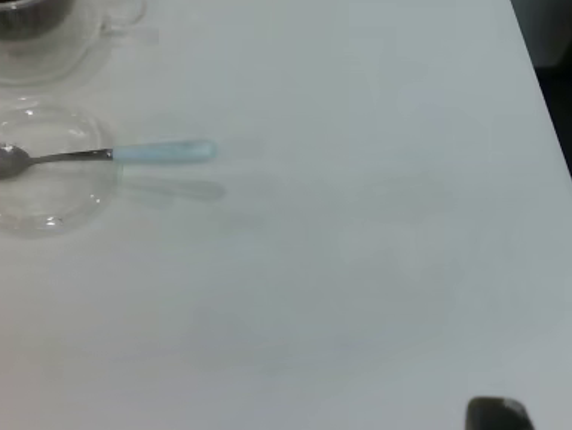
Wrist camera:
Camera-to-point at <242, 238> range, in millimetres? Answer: Maybe 525 mm.
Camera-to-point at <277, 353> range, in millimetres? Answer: Maybe 490 mm.
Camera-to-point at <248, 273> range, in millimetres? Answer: Maybe 514 mm.
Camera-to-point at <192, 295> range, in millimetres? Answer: Maybe 505 mm.
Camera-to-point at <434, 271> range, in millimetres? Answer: Maybe 520 mm.
